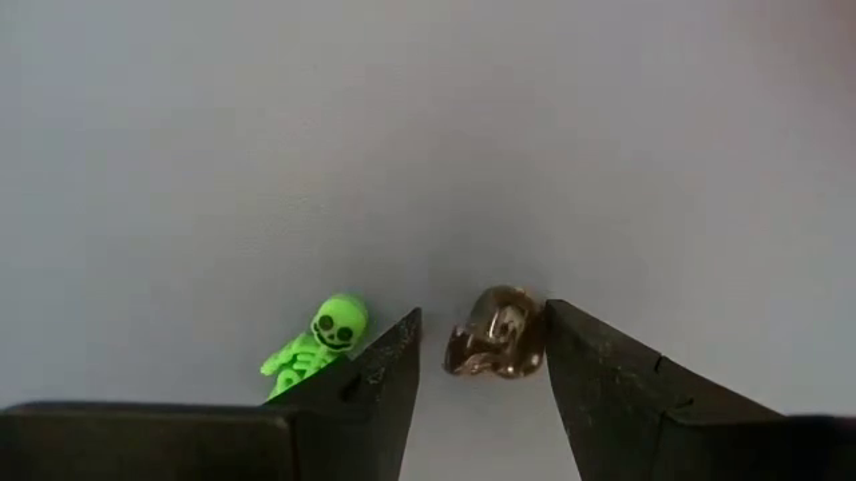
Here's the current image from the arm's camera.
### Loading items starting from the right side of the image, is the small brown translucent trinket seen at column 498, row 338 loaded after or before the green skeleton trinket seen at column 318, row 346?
before

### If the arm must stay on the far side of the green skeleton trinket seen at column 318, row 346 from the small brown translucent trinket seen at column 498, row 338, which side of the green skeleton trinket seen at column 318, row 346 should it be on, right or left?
left

